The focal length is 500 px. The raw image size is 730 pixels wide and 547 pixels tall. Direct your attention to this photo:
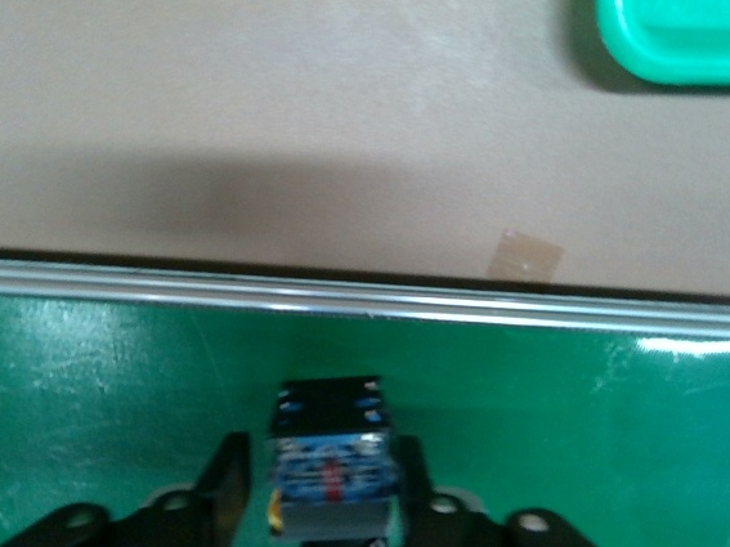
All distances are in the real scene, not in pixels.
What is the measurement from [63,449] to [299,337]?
0.126 metres

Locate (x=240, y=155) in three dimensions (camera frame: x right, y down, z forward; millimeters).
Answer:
(-51, -49, 205)

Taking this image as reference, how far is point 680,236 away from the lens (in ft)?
0.731

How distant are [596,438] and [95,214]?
249 millimetres

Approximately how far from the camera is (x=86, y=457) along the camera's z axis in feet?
0.754

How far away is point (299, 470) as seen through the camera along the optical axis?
0.149 meters

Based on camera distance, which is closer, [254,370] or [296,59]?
[296,59]

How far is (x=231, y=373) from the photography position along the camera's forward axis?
0.723 ft

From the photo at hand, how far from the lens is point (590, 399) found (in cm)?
23.0

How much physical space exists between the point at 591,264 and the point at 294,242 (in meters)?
0.133

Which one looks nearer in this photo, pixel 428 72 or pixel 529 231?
pixel 428 72

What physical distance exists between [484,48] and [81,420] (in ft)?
0.779

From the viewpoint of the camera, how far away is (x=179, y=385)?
0.221 m

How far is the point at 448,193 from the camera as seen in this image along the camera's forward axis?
0.699 ft

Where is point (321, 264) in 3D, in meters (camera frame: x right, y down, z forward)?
(-0.019, -0.004, 0.220)

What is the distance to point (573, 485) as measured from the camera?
0.244 metres
